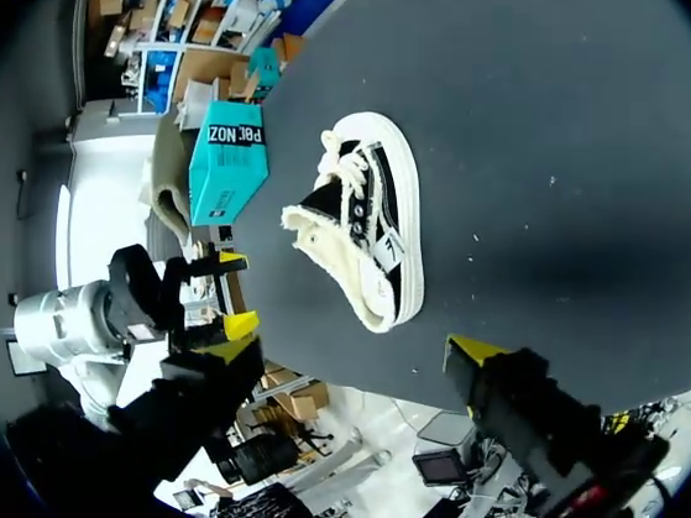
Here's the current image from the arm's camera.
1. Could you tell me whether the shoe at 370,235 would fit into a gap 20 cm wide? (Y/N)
Y
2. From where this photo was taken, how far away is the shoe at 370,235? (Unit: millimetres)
246 mm
